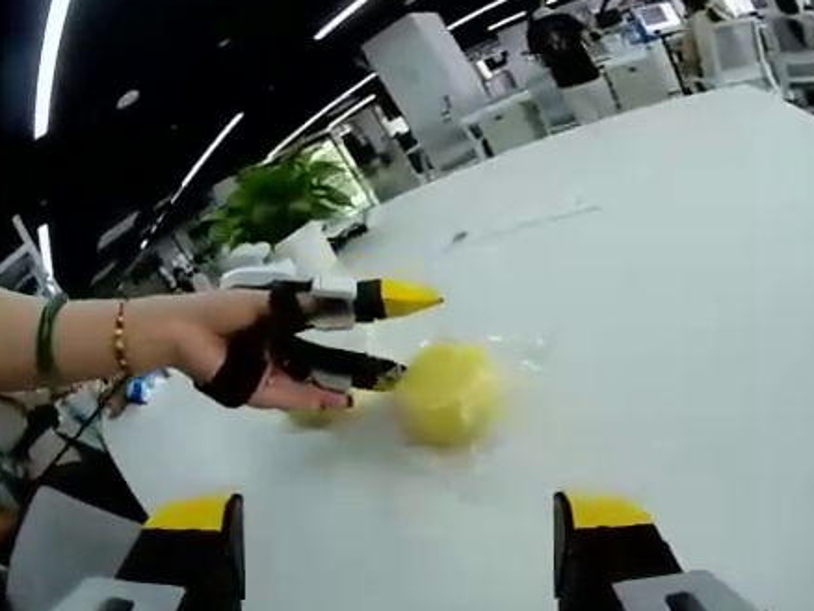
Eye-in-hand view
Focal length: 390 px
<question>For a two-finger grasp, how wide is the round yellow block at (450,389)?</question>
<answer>about 7.8 cm</answer>
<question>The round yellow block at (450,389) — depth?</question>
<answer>about 26.8 cm</answer>
